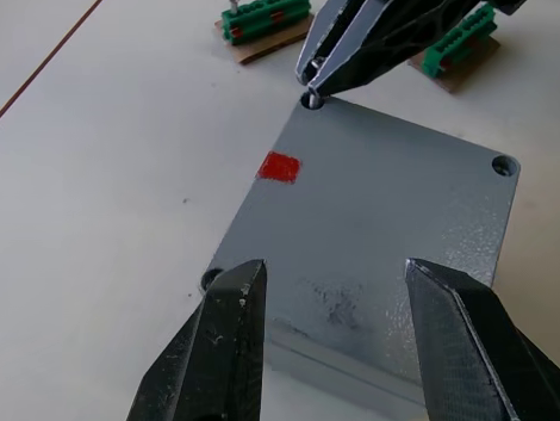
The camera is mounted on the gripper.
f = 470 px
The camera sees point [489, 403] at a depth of 6.0 centimeters.
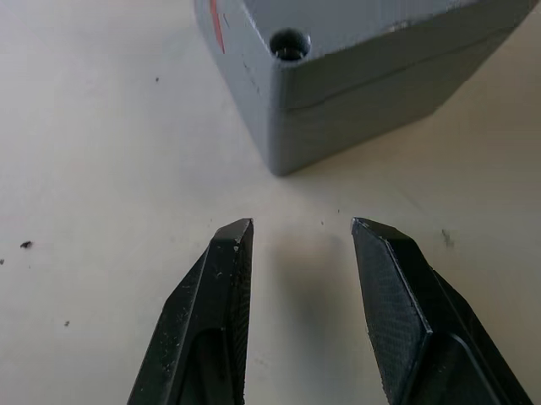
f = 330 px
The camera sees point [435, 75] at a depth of 9.4 centimeters.
